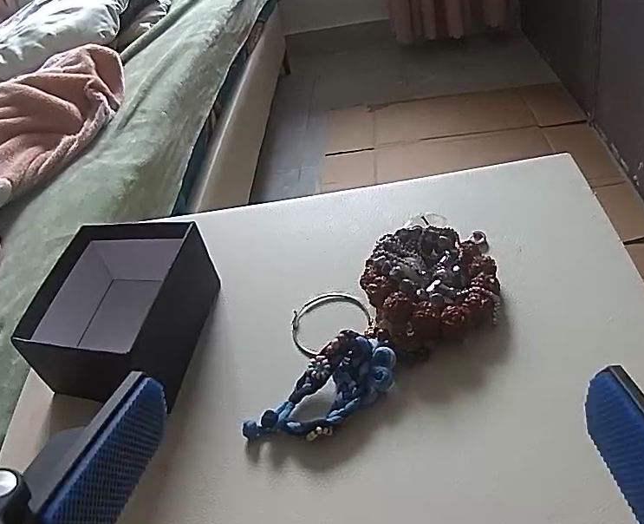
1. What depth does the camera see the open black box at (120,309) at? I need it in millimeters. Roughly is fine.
About 397 millimeters.
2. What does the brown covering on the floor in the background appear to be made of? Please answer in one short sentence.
It appears to be made of flattened cardboard.
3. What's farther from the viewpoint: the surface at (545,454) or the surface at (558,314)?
The surface at (558,314).
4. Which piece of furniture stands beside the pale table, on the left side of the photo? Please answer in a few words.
A bed with a green cover
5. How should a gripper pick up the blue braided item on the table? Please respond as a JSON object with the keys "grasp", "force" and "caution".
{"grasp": "close the jaws around the thick braided part", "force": "gentle", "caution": "avoid pulling on the beads or snagging the nearby ring"}
